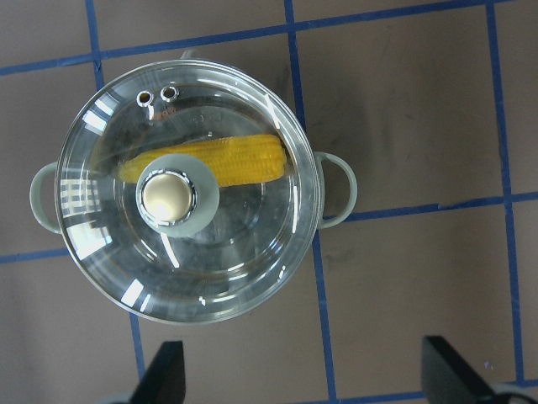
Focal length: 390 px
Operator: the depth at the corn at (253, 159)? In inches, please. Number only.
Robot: 15.1
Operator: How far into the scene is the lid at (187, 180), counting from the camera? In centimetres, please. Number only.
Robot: 29.4
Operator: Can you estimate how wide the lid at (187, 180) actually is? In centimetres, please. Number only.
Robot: 24.1
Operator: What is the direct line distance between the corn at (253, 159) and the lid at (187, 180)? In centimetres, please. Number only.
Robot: 10.4
